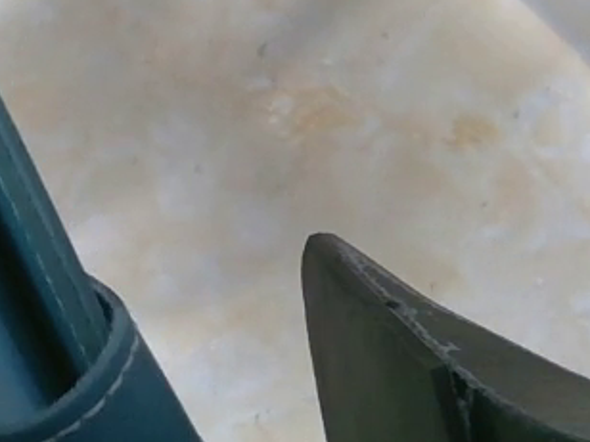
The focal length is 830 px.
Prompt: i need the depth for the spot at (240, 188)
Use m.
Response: 0.285

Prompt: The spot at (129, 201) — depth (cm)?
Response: 28.8

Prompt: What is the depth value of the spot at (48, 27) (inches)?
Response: 11.2

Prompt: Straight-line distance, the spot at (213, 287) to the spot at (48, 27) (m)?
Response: 0.110

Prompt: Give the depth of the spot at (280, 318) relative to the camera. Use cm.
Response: 28.7

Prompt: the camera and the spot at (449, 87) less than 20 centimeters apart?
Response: No

